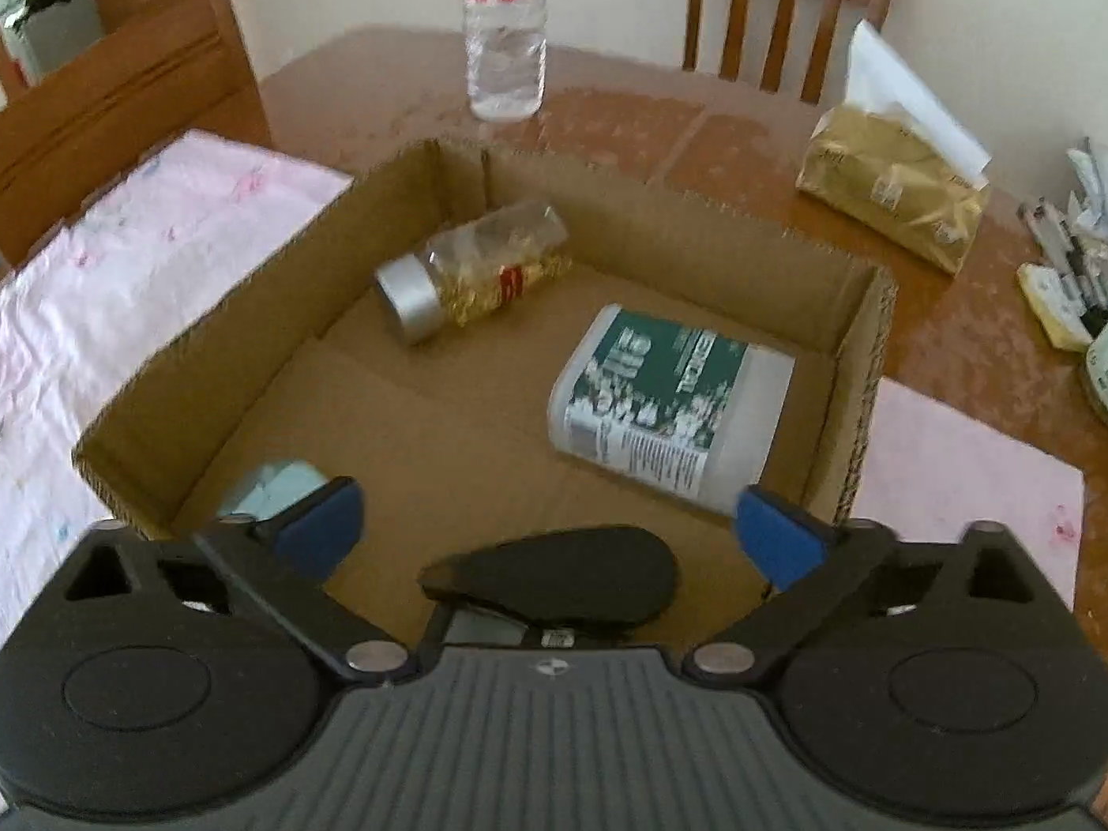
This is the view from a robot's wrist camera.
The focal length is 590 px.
Operator: In the photo, is the silver-capped jar located at (470, 275) right or left of the green label located at (667, 409)?
[a] left
[b] right
Robot: a
Operator: Is the green label located at (667, 409) narrow enough for a 3.1 in grip?
[a] Yes
[b] No
Robot: a
Operator: As the camera sees it, how much left or right, up or down, and forward or back does the black hole punch located at (565, 579) need to travel to get to the green label located at (667, 409)?
[a] left 1.4 in / down 2.2 in / forward 0.6 in
[b] left 1.4 in / up 2.2 in / forward 0.6 in
[c] right 1.4 in / up 2.2 in / forward 0.6 in
[d] right 1.4 in / down 2.2 in / forward 0.6 in
Robot: c
Operator: Down or up in the picture: which way must the black hole punch located at (565, 579) go to end up at the silver-capped jar located at (470, 275)?
[a] up
[b] down
Robot: a
